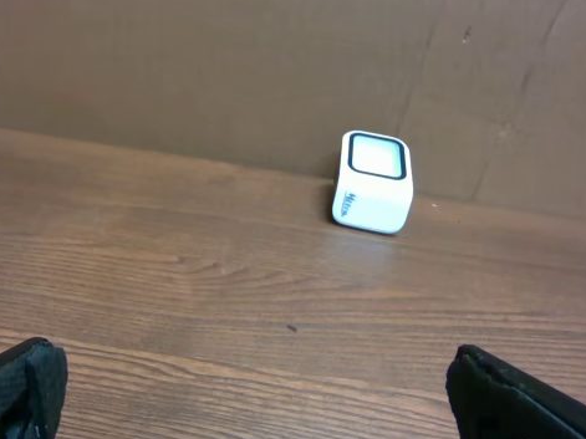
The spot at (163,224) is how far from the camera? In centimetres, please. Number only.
43.8
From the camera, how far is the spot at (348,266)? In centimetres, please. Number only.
43.8
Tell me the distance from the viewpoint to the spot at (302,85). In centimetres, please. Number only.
57.2
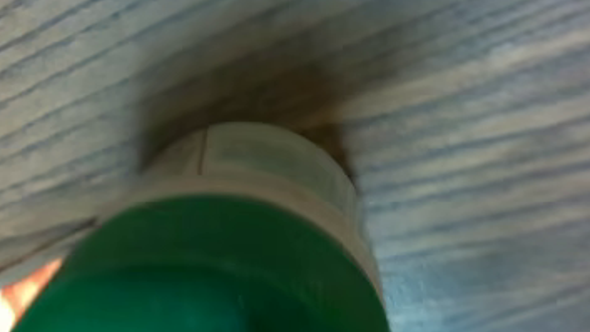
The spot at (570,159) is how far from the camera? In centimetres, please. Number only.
15.4
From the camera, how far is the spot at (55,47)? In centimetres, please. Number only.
14.7
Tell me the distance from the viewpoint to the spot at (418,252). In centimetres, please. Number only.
16.3
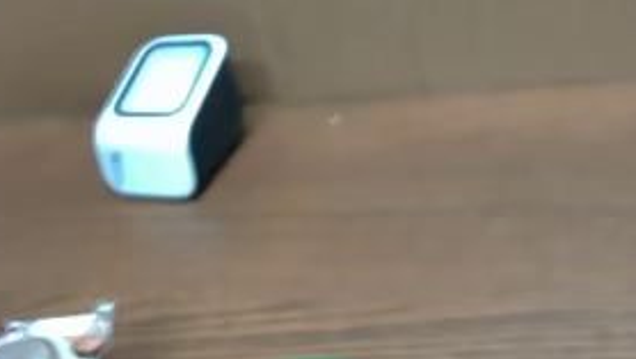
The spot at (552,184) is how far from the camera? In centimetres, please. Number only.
50.4
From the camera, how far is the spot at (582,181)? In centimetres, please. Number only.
49.8
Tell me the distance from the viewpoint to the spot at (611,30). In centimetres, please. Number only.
56.8
